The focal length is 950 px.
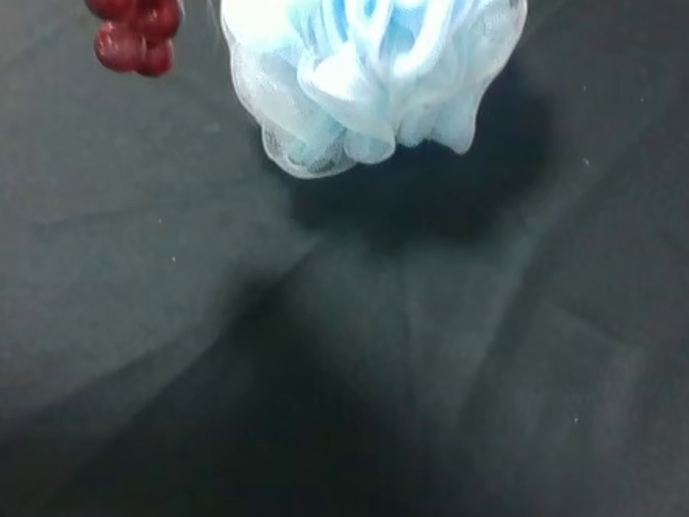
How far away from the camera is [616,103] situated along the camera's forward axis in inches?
19.29

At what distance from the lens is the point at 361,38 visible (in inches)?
16.32

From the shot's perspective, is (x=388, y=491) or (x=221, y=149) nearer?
(x=388, y=491)

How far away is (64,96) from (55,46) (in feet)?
0.130

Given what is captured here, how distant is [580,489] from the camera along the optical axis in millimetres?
378

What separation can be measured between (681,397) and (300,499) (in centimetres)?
16.3

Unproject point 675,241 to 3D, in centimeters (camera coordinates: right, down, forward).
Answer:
(15.1, -0.8, 44.1)

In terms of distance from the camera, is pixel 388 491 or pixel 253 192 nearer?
pixel 388 491

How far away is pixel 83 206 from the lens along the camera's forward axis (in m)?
0.472

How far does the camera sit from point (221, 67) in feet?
1.713

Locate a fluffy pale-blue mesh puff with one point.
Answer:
[366,42]

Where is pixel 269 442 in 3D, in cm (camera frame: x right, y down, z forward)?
(-3.1, 7.7, 39.6)

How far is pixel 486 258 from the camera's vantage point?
1.451 feet

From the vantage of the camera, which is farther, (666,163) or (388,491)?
(666,163)

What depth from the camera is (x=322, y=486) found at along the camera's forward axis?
38.4 cm

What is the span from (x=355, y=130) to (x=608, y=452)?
0.595 feet

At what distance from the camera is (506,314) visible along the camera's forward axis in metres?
0.425

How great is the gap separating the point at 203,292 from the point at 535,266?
0.502 feet
